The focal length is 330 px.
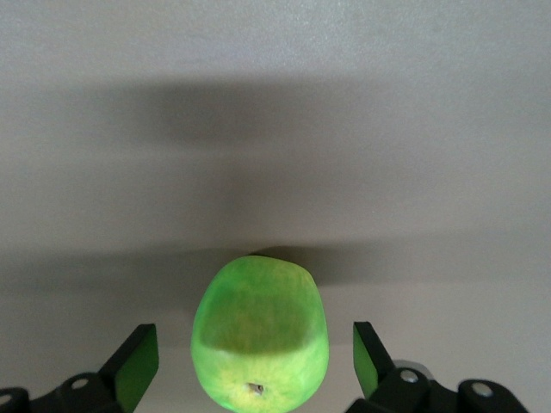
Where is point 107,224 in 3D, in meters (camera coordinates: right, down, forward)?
(-0.104, 0.010, 0.202)

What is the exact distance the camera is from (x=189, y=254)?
0.690 ft

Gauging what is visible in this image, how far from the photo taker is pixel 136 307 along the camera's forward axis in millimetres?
229

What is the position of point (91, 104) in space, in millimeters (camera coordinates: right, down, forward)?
(-97, -54, 173)

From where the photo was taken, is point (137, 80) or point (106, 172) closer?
point (137, 80)

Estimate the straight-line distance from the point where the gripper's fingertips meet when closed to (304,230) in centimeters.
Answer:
6.6

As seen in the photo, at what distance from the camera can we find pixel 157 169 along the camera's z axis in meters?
0.187

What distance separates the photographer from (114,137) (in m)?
0.180

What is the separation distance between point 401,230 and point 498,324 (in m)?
0.109

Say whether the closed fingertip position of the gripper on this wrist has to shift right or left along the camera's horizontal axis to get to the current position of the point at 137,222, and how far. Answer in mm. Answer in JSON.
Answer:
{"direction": "left", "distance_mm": 74}

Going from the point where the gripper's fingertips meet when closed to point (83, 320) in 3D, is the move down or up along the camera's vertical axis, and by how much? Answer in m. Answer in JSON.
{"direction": "down", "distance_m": 0.020}

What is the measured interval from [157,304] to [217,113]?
13.7cm

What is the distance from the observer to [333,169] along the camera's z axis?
0.186 metres

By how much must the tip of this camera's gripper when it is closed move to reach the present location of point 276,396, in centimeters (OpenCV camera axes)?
(1.0, 3.4, 0.1)

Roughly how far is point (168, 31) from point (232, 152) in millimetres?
66

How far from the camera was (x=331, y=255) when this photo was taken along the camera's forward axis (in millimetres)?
209

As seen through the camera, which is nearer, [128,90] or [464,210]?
[128,90]

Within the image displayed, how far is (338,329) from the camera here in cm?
23.4

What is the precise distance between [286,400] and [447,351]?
0.142m

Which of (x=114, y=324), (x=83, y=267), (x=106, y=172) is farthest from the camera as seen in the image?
(x=114, y=324)

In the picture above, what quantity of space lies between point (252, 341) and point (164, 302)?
3.71 inches

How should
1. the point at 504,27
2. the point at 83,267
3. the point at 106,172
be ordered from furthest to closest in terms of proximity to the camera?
the point at 83,267 > the point at 106,172 > the point at 504,27

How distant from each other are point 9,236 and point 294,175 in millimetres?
182

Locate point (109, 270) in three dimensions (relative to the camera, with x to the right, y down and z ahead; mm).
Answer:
(-109, 41, 216)

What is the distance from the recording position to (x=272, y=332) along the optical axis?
6.29 inches

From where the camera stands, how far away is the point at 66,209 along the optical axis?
198 millimetres

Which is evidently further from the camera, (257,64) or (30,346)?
(30,346)
